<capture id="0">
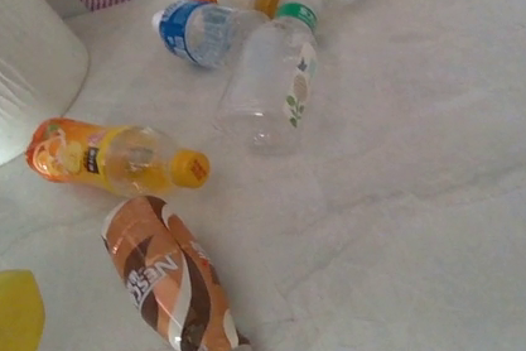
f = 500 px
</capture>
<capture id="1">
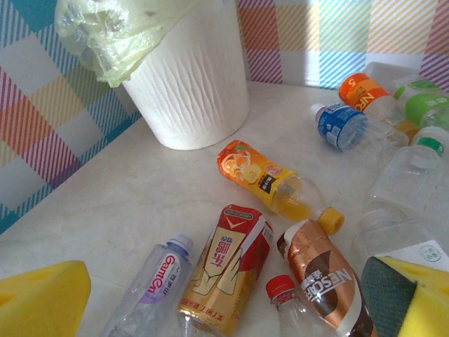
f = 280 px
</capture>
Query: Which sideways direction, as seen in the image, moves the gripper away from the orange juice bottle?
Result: left
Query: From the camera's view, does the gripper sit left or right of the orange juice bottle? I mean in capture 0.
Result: right
